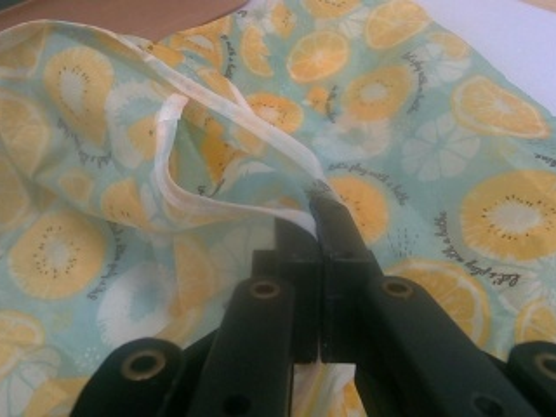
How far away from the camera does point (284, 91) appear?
0.27 m

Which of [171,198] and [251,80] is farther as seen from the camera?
[251,80]

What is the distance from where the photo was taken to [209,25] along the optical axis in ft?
1.01

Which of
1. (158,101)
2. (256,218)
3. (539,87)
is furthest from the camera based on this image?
(539,87)

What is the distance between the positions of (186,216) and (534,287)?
0.459ft

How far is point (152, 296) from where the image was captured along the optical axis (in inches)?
7.15

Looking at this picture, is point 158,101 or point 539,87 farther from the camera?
point 539,87

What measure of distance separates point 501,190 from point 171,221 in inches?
5.86

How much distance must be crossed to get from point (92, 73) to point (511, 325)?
205mm

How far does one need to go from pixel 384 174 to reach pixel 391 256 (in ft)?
0.17

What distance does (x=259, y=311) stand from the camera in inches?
2.61

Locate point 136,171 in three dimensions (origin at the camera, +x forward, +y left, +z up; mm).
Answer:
(164, 62, 16)

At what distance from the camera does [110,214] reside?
178 millimetres

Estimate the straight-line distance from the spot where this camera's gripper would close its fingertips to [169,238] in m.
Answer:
0.08

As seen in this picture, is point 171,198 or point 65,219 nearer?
point 171,198

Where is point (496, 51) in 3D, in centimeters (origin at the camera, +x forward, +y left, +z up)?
(26.9, -15.6, 11.2)

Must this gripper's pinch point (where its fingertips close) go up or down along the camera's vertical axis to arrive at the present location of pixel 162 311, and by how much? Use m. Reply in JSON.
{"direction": "down", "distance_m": 0.042}

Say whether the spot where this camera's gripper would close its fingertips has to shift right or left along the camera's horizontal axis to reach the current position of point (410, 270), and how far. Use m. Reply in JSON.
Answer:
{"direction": "right", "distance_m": 0.054}

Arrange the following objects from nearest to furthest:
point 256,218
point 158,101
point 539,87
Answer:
1. point 256,218
2. point 158,101
3. point 539,87

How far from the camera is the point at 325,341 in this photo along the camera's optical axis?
78mm

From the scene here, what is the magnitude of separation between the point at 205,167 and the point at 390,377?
12.6 centimetres

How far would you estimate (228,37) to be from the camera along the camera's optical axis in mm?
290

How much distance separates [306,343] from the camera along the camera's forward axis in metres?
0.08

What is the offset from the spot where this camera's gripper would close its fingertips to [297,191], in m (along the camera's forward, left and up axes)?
(0.021, 0.001, 0.012)

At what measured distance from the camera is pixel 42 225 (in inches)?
7.91

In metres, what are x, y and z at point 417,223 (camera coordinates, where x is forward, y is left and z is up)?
(0.188, -0.070, -0.007)

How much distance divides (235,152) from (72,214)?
10.2 cm
